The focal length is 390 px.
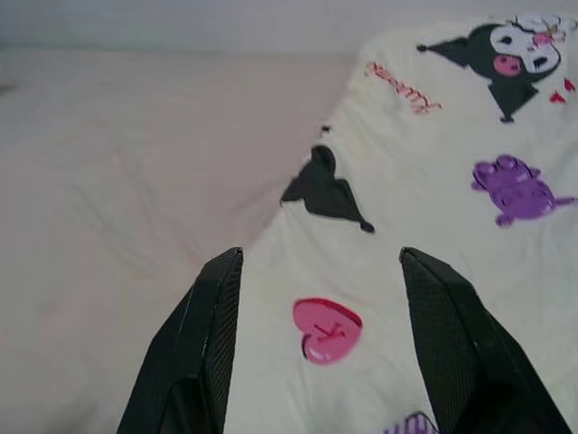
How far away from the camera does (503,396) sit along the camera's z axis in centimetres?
6.6

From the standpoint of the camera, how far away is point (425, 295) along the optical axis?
9.5 cm

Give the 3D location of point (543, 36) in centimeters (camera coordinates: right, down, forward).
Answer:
(40.0, -28.4, 60.6)

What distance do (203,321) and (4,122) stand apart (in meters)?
1.044

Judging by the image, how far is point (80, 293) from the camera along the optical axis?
496mm

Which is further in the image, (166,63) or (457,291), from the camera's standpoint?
(166,63)

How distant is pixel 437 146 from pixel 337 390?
0.352m

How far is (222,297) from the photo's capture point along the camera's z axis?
0.273 feet

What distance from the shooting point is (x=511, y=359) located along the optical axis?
0.068 meters

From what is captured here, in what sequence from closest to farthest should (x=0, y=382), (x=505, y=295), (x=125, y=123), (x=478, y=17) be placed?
(x=505, y=295)
(x=0, y=382)
(x=478, y=17)
(x=125, y=123)

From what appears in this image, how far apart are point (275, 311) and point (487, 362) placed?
1.042 feet

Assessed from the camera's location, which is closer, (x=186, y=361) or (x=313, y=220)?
(x=186, y=361)

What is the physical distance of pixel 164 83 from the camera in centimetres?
88.6

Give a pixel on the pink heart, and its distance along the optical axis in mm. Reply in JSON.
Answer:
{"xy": [326, 330], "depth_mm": 358}

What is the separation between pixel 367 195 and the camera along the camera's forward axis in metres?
0.474

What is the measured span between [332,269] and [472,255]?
0.479 feet

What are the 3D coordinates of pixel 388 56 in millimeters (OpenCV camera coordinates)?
(171, -274, 656)

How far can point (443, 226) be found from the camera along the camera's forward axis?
43.1 cm
